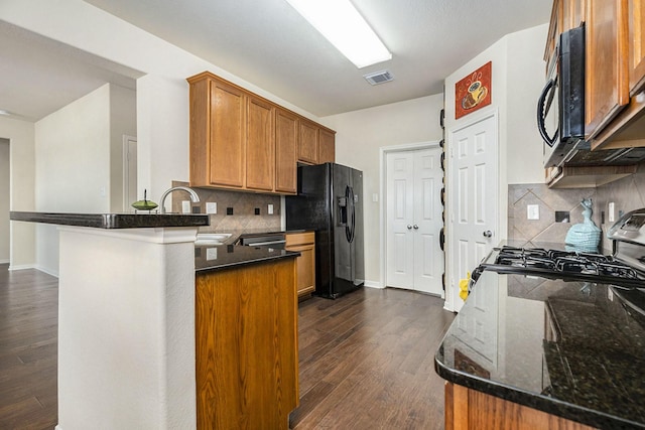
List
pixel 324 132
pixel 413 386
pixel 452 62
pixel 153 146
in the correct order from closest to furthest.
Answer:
pixel 413 386
pixel 153 146
pixel 452 62
pixel 324 132

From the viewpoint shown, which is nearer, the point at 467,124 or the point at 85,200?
the point at 467,124

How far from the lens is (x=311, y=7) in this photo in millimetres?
2168

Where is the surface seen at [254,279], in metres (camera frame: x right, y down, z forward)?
(-0.29, 0.27, 1.29)

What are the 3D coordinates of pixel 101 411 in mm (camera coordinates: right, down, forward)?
(-831, 738, 1148)

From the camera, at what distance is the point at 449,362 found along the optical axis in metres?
0.44

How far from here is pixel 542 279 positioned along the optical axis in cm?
106

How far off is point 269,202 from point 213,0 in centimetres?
232

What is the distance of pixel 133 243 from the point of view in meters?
0.99

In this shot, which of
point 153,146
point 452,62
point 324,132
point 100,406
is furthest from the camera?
point 324,132

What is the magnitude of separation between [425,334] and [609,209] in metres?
1.60

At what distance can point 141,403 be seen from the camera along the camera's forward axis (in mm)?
968

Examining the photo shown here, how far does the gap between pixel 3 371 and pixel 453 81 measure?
4.60 metres

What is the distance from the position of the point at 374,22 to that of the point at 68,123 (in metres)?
4.48

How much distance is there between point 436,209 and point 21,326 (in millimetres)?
4605

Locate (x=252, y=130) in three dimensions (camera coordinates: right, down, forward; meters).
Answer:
(-0.74, -0.90, 3.25)

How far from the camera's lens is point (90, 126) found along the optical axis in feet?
12.8

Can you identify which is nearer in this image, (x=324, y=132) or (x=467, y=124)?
(x=467, y=124)

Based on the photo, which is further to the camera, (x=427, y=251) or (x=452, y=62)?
(x=427, y=251)

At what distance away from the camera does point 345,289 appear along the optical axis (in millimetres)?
4012

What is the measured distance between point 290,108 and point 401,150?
5.46 ft

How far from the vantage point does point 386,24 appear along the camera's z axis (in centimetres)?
253

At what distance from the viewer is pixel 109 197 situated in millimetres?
3631
